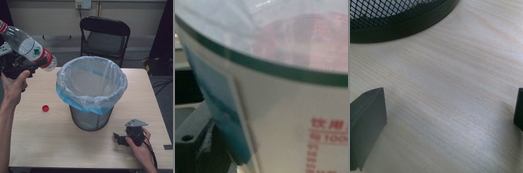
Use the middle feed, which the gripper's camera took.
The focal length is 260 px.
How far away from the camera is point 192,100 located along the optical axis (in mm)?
1076

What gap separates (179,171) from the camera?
0.233 ft

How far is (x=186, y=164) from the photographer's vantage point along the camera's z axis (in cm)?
7.1

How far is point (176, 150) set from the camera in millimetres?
71
